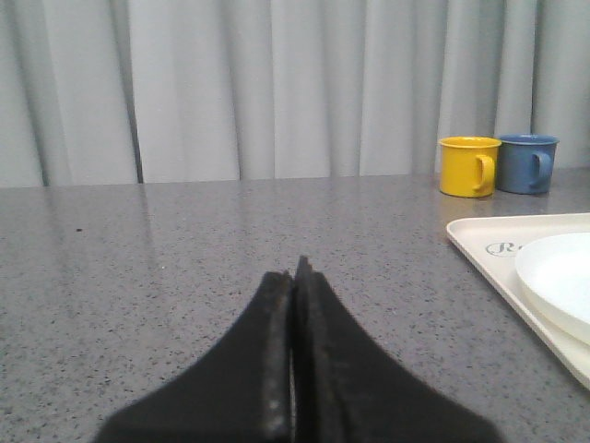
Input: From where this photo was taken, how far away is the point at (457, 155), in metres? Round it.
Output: 0.57 m
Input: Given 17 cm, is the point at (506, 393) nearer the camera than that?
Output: nope
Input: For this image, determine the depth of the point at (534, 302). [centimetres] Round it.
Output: 30 cm
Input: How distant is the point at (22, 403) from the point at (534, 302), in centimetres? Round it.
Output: 32 cm
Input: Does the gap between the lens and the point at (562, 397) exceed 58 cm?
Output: nope
